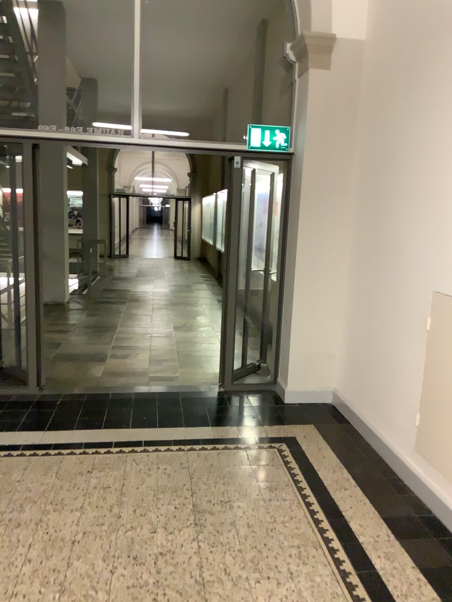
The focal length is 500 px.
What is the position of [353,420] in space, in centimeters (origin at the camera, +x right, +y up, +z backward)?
(101, -100, -393)

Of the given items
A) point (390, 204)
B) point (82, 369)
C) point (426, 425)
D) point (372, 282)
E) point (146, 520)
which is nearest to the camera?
point (146, 520)

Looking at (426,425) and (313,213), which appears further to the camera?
(313,213)

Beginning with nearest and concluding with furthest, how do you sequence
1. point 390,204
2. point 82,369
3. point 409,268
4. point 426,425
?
point 426,425
point 409,268
point 390,204
point 82,369

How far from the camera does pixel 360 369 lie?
3926 millimetres

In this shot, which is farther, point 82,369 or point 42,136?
point 82,369

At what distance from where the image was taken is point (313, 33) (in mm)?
3799

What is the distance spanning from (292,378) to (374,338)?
934 mm

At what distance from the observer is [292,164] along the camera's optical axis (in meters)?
4.08

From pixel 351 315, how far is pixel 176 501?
2159 mm

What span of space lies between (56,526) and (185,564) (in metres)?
0.71

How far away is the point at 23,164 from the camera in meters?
4.46

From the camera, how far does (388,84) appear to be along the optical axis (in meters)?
3.46

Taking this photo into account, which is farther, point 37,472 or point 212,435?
point 212,435

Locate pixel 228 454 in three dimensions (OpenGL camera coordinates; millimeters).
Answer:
(22, -1080, -3373)

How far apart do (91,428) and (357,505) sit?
6.32 feet

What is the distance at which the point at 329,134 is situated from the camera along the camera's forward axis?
4027mm

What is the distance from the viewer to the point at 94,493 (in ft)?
9.27

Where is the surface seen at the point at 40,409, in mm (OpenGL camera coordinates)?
(-1478, -918, -3982)

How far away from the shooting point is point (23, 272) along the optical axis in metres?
4.59

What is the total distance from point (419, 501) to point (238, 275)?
7.46 ft

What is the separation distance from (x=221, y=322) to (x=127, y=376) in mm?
1075

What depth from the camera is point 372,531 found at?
258 centimetres
